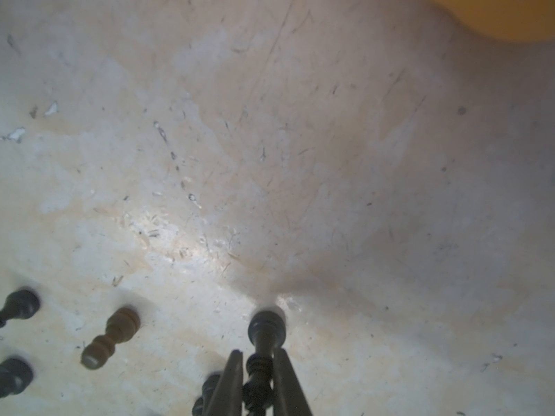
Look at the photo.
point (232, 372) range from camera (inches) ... 3
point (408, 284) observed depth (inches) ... 5
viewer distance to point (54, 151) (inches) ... 4
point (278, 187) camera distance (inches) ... 4
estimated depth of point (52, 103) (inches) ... 4
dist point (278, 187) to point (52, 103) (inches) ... 4
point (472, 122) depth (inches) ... 4
